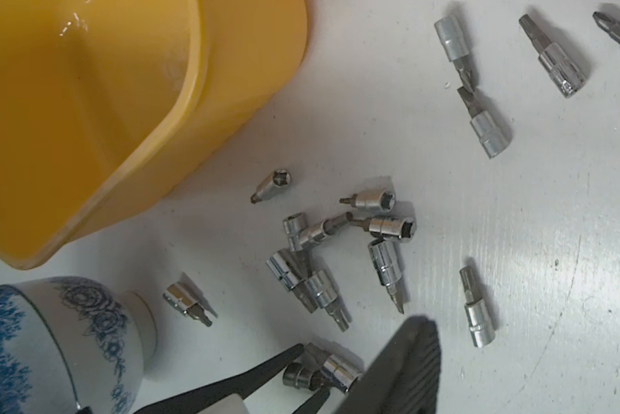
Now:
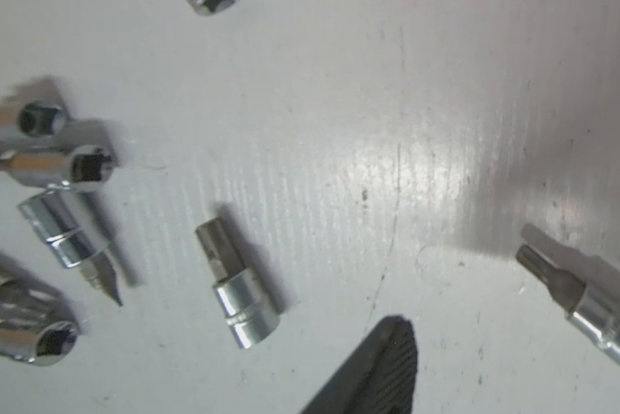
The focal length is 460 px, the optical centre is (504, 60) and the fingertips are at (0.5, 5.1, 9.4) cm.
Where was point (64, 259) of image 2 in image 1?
[384, 280]
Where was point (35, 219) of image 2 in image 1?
[377, 254]
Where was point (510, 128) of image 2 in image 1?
out of view
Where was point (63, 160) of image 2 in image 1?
[398, 223]
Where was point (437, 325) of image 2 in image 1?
[591, 350]
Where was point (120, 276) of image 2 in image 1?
[403, 296]
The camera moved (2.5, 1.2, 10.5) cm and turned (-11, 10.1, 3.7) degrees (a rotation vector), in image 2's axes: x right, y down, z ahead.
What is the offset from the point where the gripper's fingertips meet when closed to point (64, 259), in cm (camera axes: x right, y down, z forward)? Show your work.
Match in image 1: (384, 280)
Lens distortion: small
With the camera's turn undone = (384, 280) rotated by (11, -10.1, -3.7) degrees = (316, 198)
Parallax in x = 316 − 64 = 252 px
Pixels from centre = 316 − 504 = -188 px
Depth = (focal length × move right − pixels from centre × move ahead) ÷ parallax = (460 × 2.5 − (-188) × 10.5) ÷ 252 = (1150 − (-1974)) ÷ 252 = 3124 ÷ 252 = 12.4 cm
Right of the camera ≈ -11.9 cm
Down from the camera ≈ 5.0 cm
From the fingertips = (right, down, depth) − fingertips = (-11.9, 5.0, 12.4) − (0.5, 5.1, 9.4) = (-12.4, -0.1, 3.0) cm
Is that point where the fingertips would close? no
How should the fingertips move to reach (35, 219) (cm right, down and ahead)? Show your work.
Match in image 1: (377, 254)
Lens distortion: small
With the camera's turn undone = (377, 254) rotated by (11, -10.1, -3.7) degrees = (306, 175)
Parallax in x = 306 − 35 = 271 px
Pixels from centre = 306 − 504 = -198 px
Depth = (focal length × move right − pixels from centre × move ahead) ÷ parallax = (460 × 2.5 − (-198) × 10.5) ÷ 271 = (1150 − (-2079)) ÷ 271 = 3229 ÷ 271 = 11.9 cm
Right of the camera ≈ -12.2 cm
Down from the camera ≈ 3.8 cm
From the fingertips = (right, down, depth) − fingertips = (-12.2, 3.8, 11.9) − (0.5, 5.1, 9.4) = (-12.7, -1.3, 2.5) cm
Is that point where the fingertips would close? no
